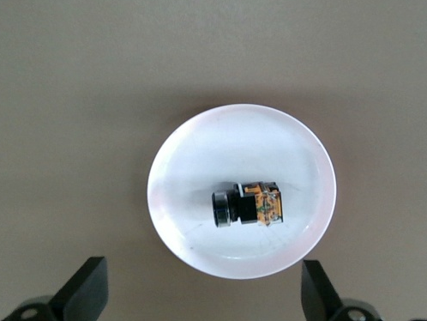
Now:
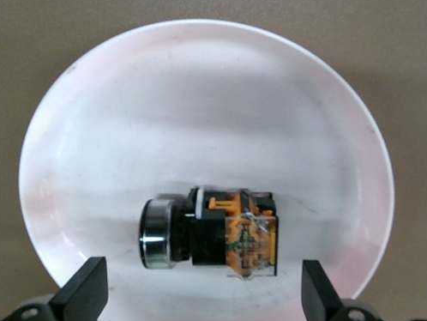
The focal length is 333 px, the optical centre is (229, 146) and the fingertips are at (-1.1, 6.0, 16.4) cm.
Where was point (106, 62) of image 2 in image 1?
[186, 128]
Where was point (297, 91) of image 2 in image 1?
[281, 129]
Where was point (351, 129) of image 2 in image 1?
[311, 145]
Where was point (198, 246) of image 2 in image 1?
[243, 211]
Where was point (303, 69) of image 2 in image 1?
[283, 120]
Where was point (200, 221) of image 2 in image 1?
[243, 198]
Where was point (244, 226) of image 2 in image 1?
[264, 198]
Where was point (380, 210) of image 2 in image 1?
[330, 185]
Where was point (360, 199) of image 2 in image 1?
[320, 179]
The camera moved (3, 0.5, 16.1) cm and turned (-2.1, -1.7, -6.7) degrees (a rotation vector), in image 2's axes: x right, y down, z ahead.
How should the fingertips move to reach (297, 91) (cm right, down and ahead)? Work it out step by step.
Same point in image 1: (281, 129)
Lens distortion: small, but the parallax is too slight for a reliable depth
Depth: about 15.5 cm
Right of the camera = (x - centre x) * depth / focal length = (297 - 229) * 15.5 / 333 = 3.2 cm
Down from the camera = (y - centre y) * depth / focal length = (91 - 146) * 15.5 / 333 = -2.6 cm
Offset = (right, down, depth) - fingertips = (3.2, -2.6, 15.5) - (-1.1, 6.0, 16.4) = (4.3, -8.6, -0.9) cm
Between the fingers? no
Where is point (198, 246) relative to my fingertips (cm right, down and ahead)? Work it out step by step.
Same point in image 1: (243, 211)
Lens distortion: small
Without the rotation = (243, 211) rotated by (2.1, 1.7, 6.7) degrees = (246, 200)
Shift in x = 246 - 198 = 48 px
Pixels from centre = 246 - 229 = 17 px
Depth = (focal length * move right - pixels from centre * move ahead) / shift = (333 * 3 - 17 * 16.1) / 48 = (999 - 273.7) / 48 = 725.3 / 48 = 15.1 cm
Right of the camera = (x - centre x) * depth / focal length = (198 - 229) * 15.1 / 333 = -1.4 cm
Down from the camera = (y - centre y) * depth / focal length = (246 - 146) * 15.1 / 333 = 4.5 cm
Offset = (right, down, depth) - fingertips = (-1.4, 4.5, 15.1) - (-1.1, 6.0, 16.4) = (-0.3, -1.5, -1.3) cm
Between the fingers? maybe
